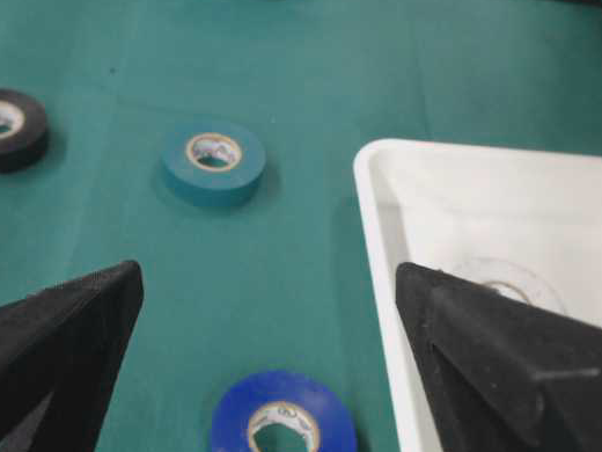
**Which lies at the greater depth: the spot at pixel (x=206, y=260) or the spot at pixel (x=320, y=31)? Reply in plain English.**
Out of the spot at pixel (x=206, y=260) and the spot at pixel (x=320, y=31), the one further from the camera is the spot at pixel (x=320, y=31).

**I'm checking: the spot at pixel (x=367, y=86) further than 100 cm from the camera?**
no

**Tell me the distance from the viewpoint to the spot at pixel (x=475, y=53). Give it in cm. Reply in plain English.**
The camera sees the spot at pixel (x=475, y=53) at a depth of 66.2 cm.

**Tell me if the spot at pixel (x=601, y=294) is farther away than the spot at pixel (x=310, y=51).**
no

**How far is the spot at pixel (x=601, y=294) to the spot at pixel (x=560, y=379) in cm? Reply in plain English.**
The straight-line distance between the spot at pixel (x=601, y=294) and the spot at pixel (x=560, y=379) is 43.7 cm.

